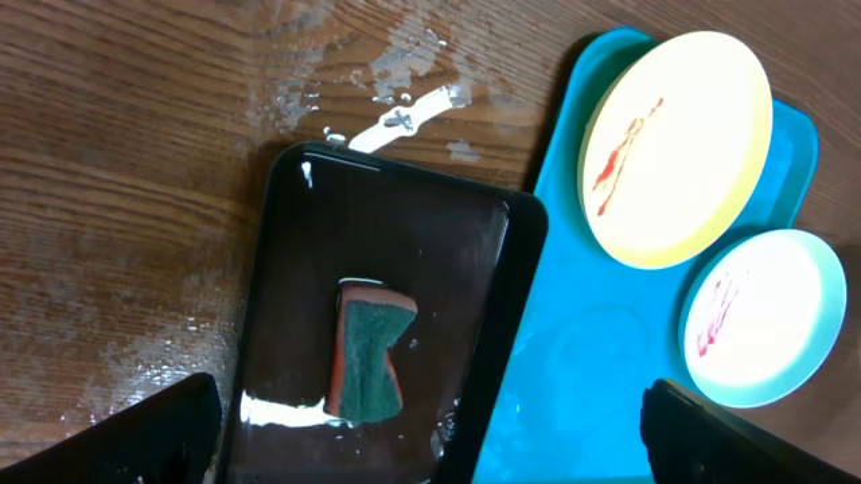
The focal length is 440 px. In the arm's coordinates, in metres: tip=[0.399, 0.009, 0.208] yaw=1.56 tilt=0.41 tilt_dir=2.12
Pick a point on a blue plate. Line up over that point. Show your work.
Blue plate: at (596, 347)
Spot straight below the gripper: (318, 220)
Gap right in the picture ≈ 0.245 m
Gap up in the picture ≈ -0.132 m
Picture right, in the arm's axes = (cos(yaw), sin(yaw)) = (cos(1.56), sin(1.56)) = (0.011, 1.000)
Picture up, in the arm's axes = (-sin(yaw), cos(yaw)) = (-1.000, 0.011)
Move = gap right × picture right + gap up × picture up = 0.245 × (0.011, 1.000) + (-0.132) × (-1.000, 0.011) = (0.135, 0.244) m
New position = tip + move = (0.399, 0.009) + (0.135, 0.244) = (0.534, 0.253) m
Length of the move = √(0.135² + 0.244²) = 0.279 m
Already lined up (within 0.02 m)? 0.279 ≥ 0.02, so no
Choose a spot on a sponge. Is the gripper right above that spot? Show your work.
Sponge: at (378, 311)
Spot straight below the gripper: (318, 220)
Gap right in the picture ≈ 0.035 m
Gap up in the picture ≈ -0.060 m
Picture right, in the arm's axes = (cos(yaw), sin(yaw)) = (cos(1.56), sin(1.56)) = (0.011, 1.000)
Picture up, in the arm's axes = (-sin(yaw), cos(yaw)) = (-1.000, 0.011)
Move = gap right × picture right + gap up × picture up = 0.035 × (0.011, 1.000) + (-0.060) × (-1.000, 0.011) = (0.060, 0.034) m
New position = tip + move = (0.399, 0.009) + (0.060, 0.034) = (0.459, 0.043) m
Length of the move = √(0.060² + 0.034²) = 0.069 m
Lined up (within 0.02 m)? 0.069 ≥ 0.02, so no
